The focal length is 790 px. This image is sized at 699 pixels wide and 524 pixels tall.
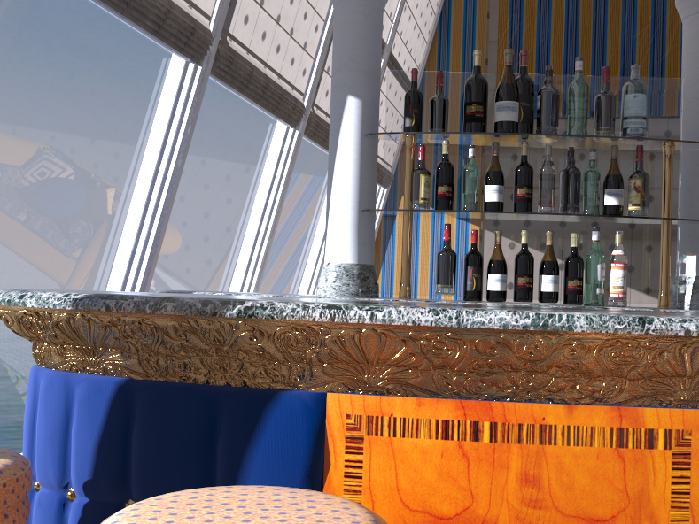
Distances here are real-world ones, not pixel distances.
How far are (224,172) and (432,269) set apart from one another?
82.6 feet

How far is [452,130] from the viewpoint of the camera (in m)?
2.78

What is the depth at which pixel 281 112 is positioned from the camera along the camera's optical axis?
16.1ft

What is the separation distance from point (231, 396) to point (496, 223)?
60.0 inches

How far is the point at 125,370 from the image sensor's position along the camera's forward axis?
156cm

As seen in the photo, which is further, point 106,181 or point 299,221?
point 299,221

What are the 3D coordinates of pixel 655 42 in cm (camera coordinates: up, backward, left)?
(212, -751, -295)

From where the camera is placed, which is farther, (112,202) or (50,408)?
(112,202)

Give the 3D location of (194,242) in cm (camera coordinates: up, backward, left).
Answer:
(64, -2667, 522)

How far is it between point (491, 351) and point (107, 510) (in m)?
0.82

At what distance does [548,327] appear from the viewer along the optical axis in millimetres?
1333

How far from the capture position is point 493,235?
2.76m

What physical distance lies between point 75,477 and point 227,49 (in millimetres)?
2840

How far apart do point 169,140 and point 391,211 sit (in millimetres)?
1638

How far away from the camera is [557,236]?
9.00ft

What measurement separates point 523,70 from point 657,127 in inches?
21.0

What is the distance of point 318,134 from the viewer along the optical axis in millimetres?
5649

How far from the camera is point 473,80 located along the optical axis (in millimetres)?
2645

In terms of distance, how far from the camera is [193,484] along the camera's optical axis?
1484 millimetres

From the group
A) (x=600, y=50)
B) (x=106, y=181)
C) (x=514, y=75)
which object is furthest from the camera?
(x=106, y=181)

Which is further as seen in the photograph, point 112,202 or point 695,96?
point 112,202

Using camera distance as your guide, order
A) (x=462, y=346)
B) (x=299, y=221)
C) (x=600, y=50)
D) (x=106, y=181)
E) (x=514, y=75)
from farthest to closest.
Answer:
1. (x=299, y=221)
2. (x=106, y=181)
3. (x=600, y=50)
4. (x=514, y=75)
5. (x=462, y=346)

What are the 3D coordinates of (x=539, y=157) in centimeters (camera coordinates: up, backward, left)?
(37, -276, -67)
